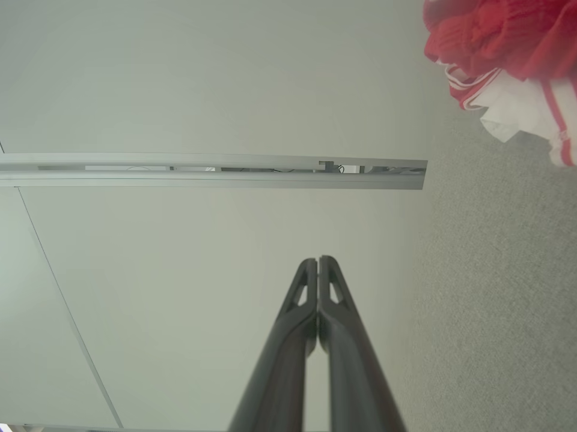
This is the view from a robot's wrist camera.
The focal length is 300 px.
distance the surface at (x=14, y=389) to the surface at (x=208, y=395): 0.683 m
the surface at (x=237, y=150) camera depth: 0.711 m
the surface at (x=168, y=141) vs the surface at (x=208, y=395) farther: the surface at (x=208, y=395)
